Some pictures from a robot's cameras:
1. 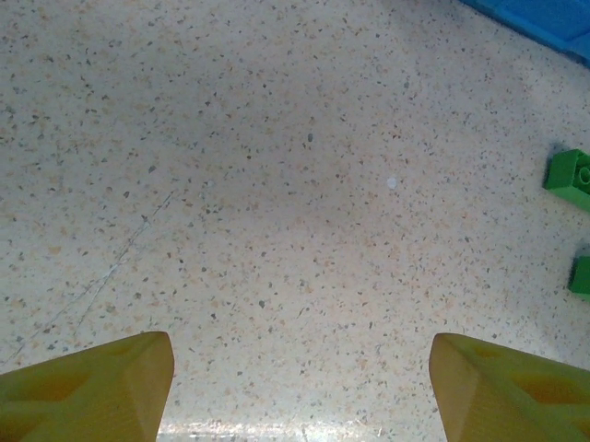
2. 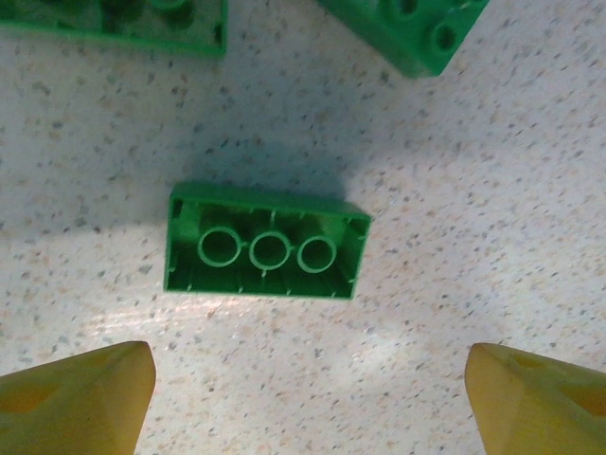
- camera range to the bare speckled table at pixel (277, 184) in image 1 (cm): 21.5
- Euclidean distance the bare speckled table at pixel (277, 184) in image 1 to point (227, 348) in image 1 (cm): 9.8
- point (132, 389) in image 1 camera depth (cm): 7.3
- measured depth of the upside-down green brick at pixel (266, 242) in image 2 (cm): 12.4
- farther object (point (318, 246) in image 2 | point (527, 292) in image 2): point (527, 292) in image 2
